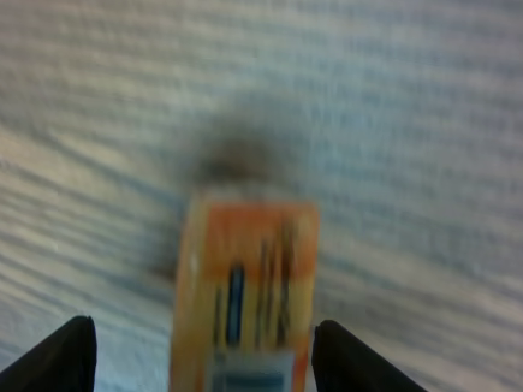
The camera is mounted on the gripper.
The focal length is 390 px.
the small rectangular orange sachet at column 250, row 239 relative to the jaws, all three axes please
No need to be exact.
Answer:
right 1 cm / up 3 cm / back 1 cm
